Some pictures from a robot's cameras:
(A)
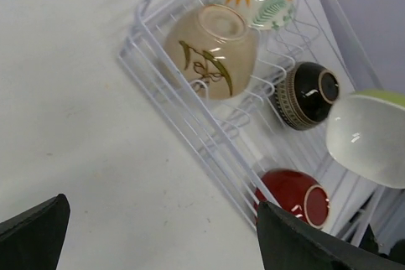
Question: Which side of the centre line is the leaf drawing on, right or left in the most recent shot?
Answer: right

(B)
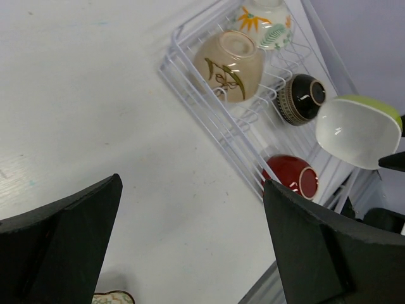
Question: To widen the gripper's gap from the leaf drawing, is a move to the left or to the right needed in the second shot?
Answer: left

